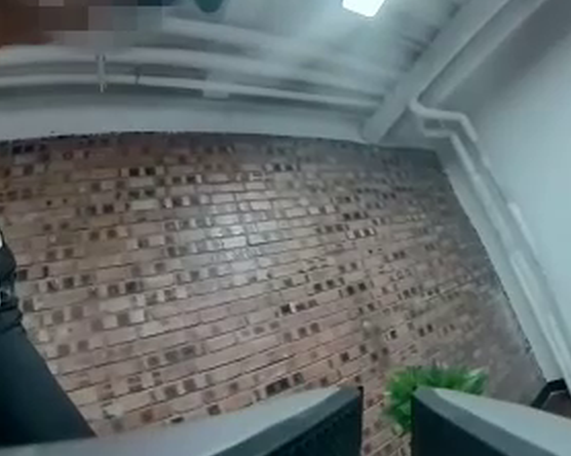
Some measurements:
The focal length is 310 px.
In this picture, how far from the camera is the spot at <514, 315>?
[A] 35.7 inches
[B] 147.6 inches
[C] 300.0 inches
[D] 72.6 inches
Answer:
D
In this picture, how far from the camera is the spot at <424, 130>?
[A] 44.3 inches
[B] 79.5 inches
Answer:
B
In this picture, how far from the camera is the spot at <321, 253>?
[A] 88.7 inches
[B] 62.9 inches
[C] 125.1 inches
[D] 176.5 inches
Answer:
B
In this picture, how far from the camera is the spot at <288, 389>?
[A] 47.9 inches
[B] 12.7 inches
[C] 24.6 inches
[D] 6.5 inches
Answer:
A
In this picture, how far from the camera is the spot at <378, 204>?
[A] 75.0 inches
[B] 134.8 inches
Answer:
A
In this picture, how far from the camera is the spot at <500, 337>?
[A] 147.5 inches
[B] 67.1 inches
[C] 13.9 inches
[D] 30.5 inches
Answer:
B
